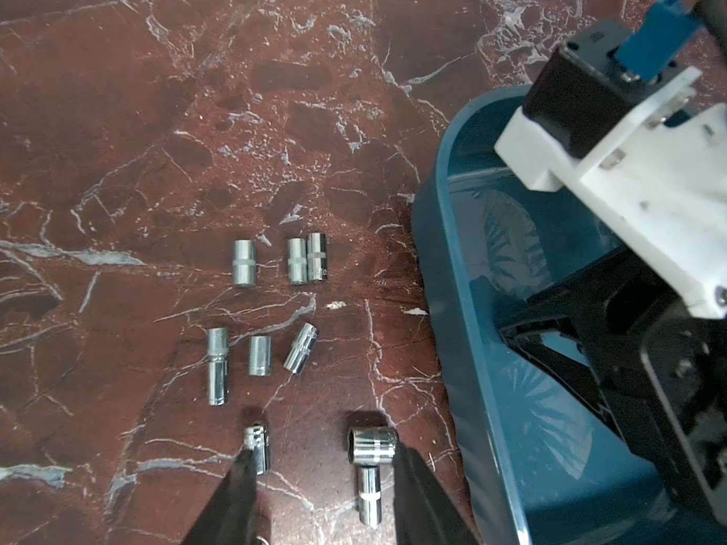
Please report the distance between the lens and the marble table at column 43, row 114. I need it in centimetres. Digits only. 18.2
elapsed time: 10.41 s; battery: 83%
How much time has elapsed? The elapsed time is 10.41 s.
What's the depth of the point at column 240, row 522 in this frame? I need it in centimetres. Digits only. 7.3
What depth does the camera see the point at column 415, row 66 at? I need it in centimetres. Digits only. 24.9
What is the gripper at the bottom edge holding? It doesn't appear to be gripping anything, though its open fingers are near some small metal sockets.
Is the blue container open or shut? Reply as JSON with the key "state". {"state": "open"}
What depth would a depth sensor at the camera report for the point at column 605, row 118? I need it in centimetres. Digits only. 11.9
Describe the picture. Several small shiny metal sockets lie on a reddish-brown marble surface with white veins, beside a blue container with a black and white robotic gripper over it, while dark gripper fingers reach in from the bottom edge.
